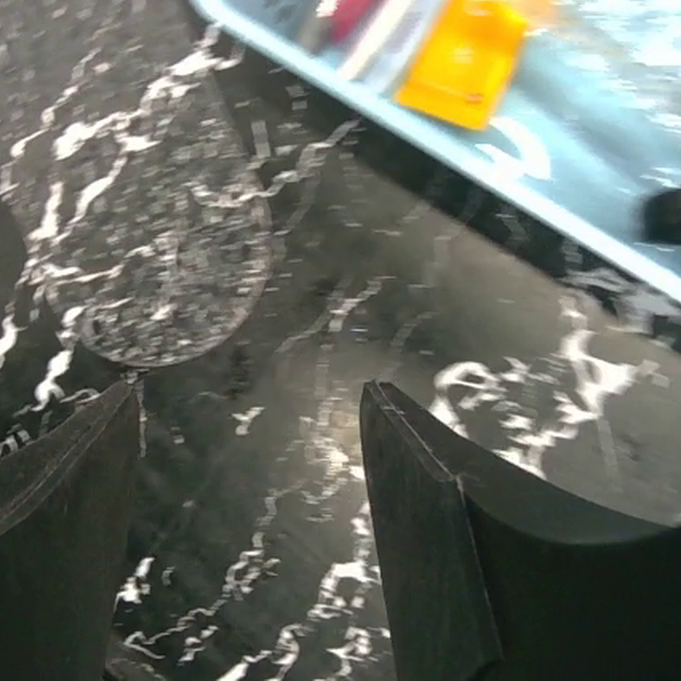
Prompt: Given the gripper's current pointing direction, how far ahead of the fingertips is the tray near x=571, y=154?
Response: 0.138 metres

Prompt: Estimate the left/right move needed to align the gripper with the tray near x=571, y=154.
Response: 0.133 metres right

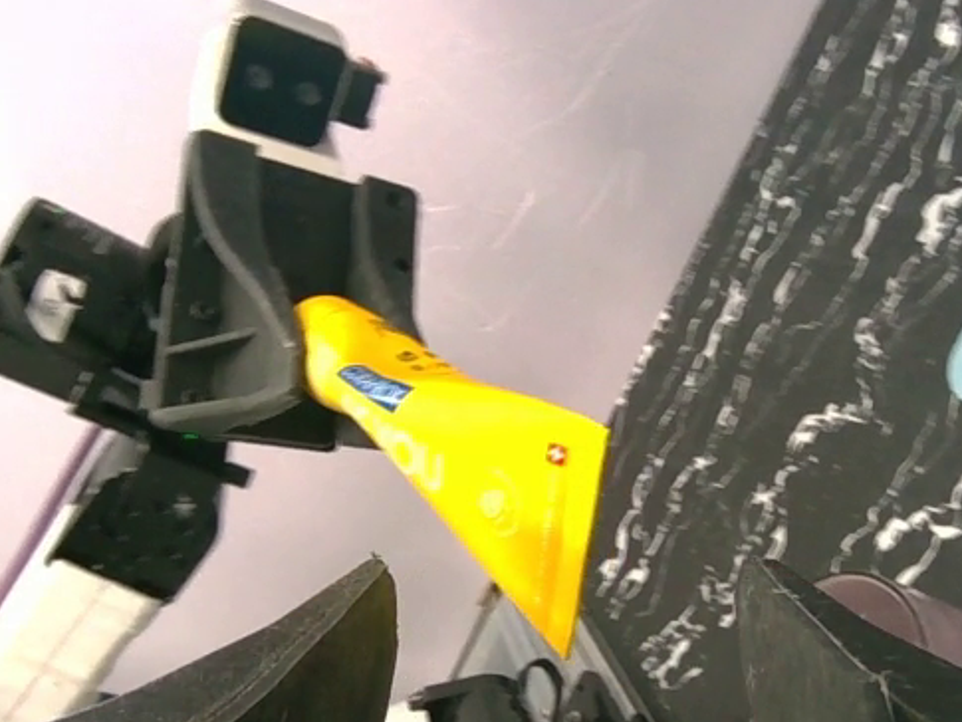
Prompt: Given the gripper's current pointing direction, how far ahead of the fingertips is the yellow tube near x=494, y=453?
Response: 0.024 metres

Prompt: Estimate the left/right move needed to align the gripper with the yellow tube near x=494, y=453.
Response: 0.008 metres left

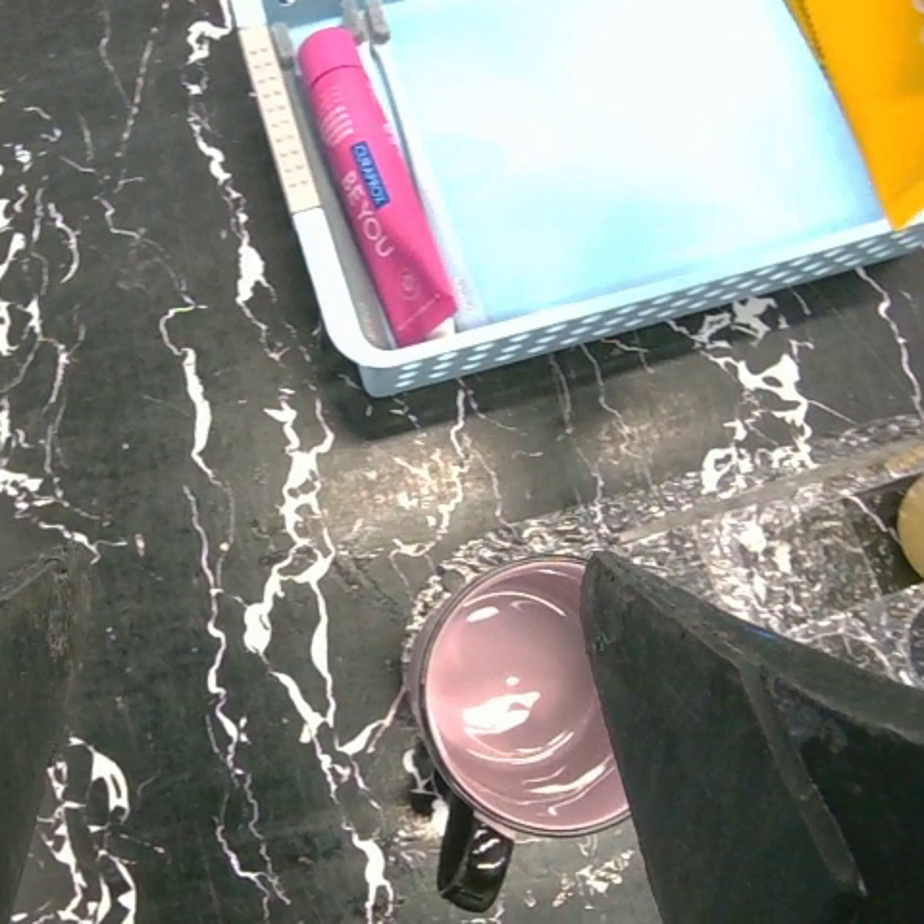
Prompt: Given the gripper's current pointing direction, how far ahead of the fingertips is the pink tube near x=362, y=145?
Response: 0.259 metres

Prompt: Estimate the left/right move needed to align the gripper with the purple cup near x=499, y=668.
Response: 0.064 metres right

